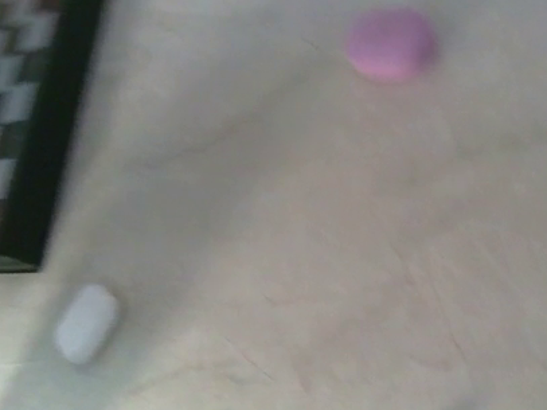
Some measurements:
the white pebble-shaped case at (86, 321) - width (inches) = 2.4
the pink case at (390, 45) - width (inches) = 2.4
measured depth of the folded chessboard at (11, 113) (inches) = 19.7
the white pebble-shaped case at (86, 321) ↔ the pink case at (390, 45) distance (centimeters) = 30.0
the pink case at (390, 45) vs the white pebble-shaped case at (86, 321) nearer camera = pink case
